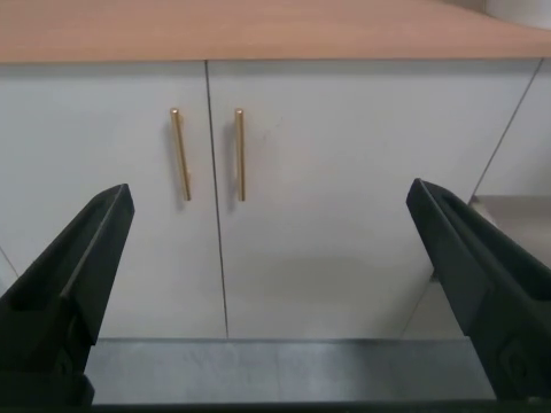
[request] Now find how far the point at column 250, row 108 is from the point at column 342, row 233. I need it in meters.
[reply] 0.248 meters
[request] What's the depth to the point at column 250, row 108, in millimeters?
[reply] 436 millimeters
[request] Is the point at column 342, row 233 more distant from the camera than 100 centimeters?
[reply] no
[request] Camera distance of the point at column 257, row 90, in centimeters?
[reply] 42.2 centimeters
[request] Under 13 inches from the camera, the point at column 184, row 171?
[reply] no
